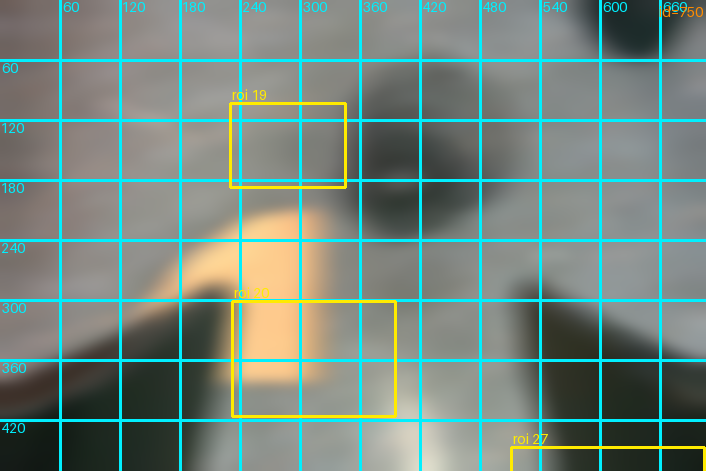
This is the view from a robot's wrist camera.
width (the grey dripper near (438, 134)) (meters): 0.123
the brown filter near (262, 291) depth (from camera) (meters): 0.353
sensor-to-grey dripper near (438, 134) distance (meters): 0.380
